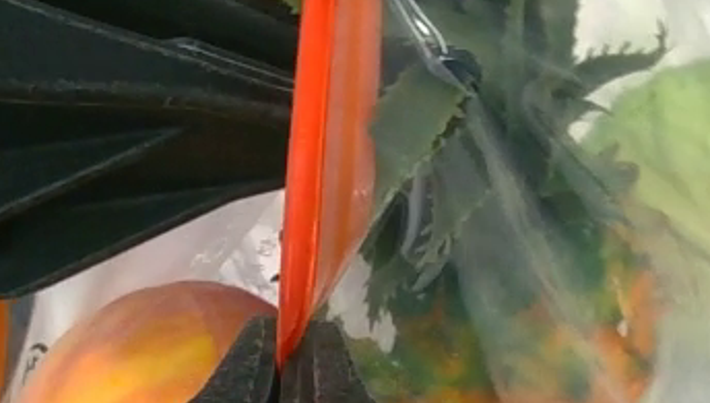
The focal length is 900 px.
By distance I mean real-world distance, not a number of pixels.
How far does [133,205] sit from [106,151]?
0.021 m

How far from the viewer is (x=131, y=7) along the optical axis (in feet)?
0.462

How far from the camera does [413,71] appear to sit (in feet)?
0.505

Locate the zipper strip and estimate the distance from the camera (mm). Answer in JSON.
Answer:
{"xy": [329, 118], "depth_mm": 135}

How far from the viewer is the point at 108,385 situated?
0.180m

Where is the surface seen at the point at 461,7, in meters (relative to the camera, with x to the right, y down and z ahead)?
(0.019, -0.035, 0.164)

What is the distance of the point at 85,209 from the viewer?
0.161 meters

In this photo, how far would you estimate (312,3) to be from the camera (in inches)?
5.57

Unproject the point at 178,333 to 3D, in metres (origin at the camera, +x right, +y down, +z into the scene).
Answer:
(-0.037, 0.028, 0.186)

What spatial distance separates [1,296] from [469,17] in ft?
0.325

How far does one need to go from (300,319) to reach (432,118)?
0.153 ft

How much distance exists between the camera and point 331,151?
0.443 ft

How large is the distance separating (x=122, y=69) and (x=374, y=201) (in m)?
0.044

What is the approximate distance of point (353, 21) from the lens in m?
0.143

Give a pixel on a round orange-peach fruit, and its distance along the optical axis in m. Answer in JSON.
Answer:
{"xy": [112, 377], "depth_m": 0.181}

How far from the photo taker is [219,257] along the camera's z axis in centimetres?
44.0
